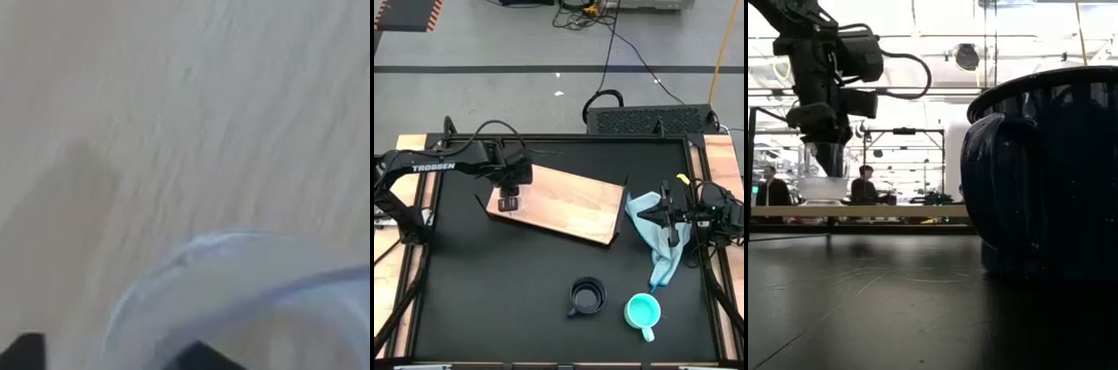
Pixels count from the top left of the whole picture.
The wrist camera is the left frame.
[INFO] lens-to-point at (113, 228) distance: 16 cm
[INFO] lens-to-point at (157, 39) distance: 16 cm
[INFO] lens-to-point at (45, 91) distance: 16 cm
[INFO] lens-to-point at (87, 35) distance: 16 cm
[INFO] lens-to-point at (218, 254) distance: 16 cm
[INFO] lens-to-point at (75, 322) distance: 15 cm
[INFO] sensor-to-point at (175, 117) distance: 16 cm
